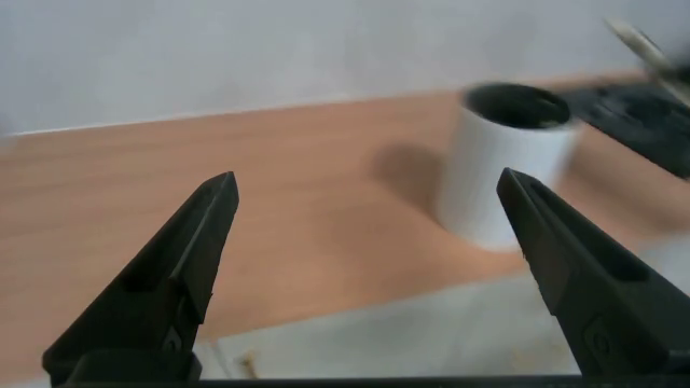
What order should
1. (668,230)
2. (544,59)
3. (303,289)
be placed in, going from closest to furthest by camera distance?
(303,289), (668,230), (544,59)

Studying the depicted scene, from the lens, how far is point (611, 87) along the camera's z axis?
3.569ft

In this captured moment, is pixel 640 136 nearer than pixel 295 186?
No

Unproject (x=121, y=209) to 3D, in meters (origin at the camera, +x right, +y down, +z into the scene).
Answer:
(-0.381, 0.022, 0.600)

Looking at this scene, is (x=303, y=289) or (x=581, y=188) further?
(x=581, y=188)

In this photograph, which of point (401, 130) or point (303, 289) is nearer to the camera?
point (303, 289)

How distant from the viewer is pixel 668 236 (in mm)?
583

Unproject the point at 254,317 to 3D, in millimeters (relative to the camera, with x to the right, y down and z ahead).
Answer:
(-111, 153, 445)

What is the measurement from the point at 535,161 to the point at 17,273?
0.725 metres

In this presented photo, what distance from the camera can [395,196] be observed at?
639mm

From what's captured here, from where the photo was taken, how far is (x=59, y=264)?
50.7cm

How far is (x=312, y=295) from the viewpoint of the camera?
1.547ft

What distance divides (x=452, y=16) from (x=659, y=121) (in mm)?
611

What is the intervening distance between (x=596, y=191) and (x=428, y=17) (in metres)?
0.568

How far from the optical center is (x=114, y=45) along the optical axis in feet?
2.424

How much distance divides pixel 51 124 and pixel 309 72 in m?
0.617

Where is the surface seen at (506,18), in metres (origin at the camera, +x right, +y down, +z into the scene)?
(0.451, -0.491, 0.958)

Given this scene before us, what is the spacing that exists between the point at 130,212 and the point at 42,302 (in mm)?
179

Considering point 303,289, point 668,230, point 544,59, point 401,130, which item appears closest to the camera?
point 303,289

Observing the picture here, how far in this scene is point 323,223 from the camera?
0.580 meters

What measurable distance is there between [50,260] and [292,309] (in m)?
0.376

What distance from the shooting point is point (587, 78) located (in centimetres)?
114.9

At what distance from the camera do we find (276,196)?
63.3cm
